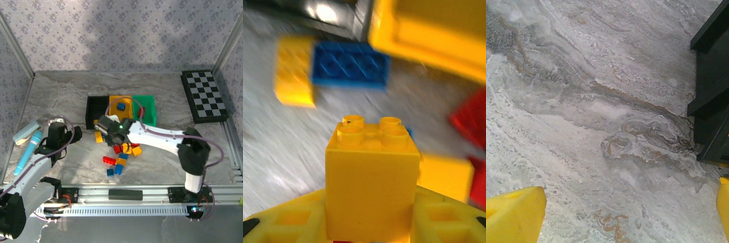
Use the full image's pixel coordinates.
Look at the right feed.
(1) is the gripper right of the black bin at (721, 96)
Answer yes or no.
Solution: No.
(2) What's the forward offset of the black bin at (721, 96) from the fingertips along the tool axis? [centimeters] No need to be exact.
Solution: 9 cm.
